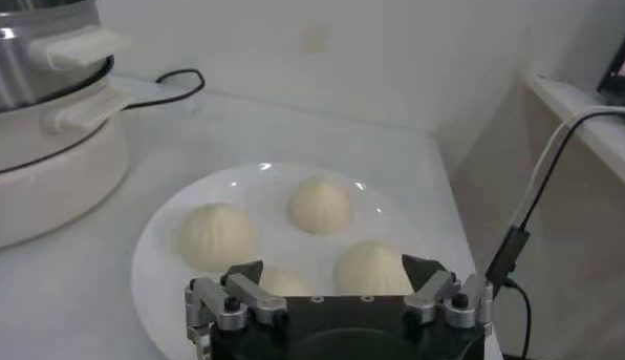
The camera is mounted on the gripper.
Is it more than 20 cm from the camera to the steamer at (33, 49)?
yes
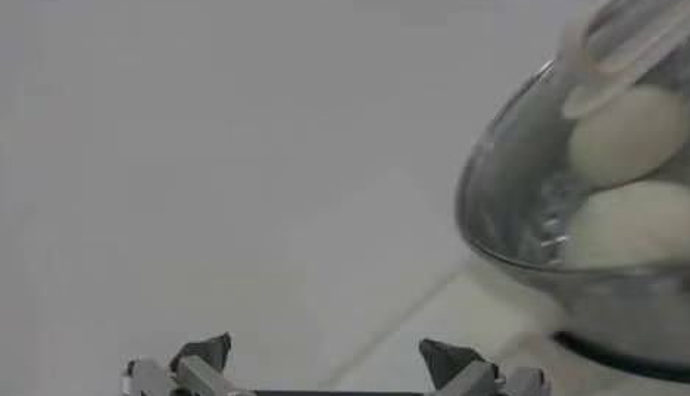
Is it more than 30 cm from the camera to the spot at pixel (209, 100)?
yes
